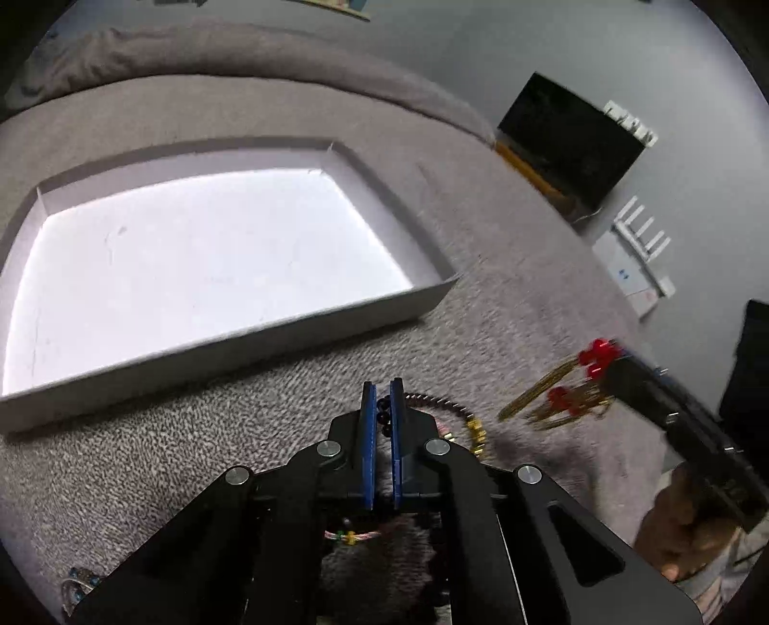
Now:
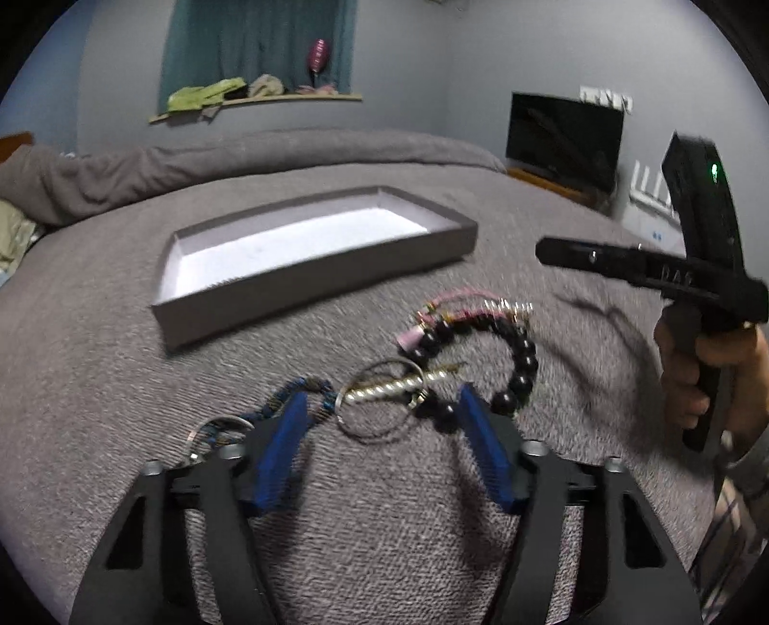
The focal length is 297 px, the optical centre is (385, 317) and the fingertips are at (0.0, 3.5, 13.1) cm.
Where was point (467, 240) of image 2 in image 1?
[434, 297]
